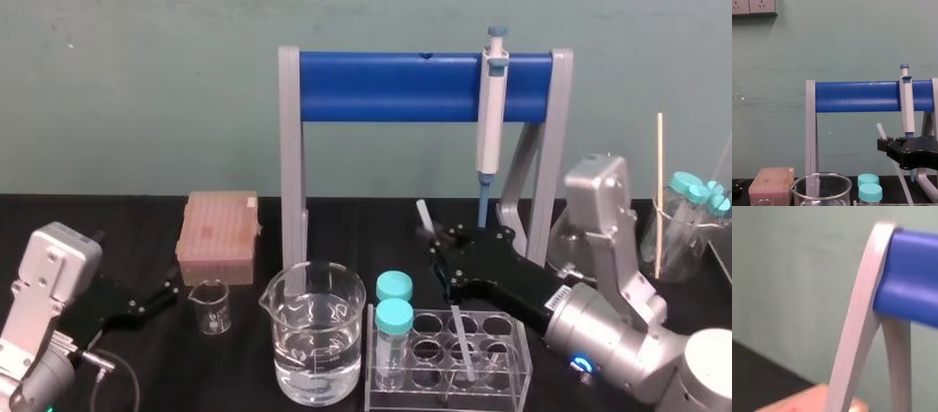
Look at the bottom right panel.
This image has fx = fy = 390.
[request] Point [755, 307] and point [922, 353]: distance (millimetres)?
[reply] Approximately 650 mm.
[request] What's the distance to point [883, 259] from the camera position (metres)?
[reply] Roughly 0.322 m.
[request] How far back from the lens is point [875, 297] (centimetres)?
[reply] Somewhere near 32.8 cm.
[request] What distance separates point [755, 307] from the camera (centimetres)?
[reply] That's 127.0 cm.
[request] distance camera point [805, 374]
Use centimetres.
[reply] Close to 112.7 cm.
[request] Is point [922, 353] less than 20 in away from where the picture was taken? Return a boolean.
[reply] False
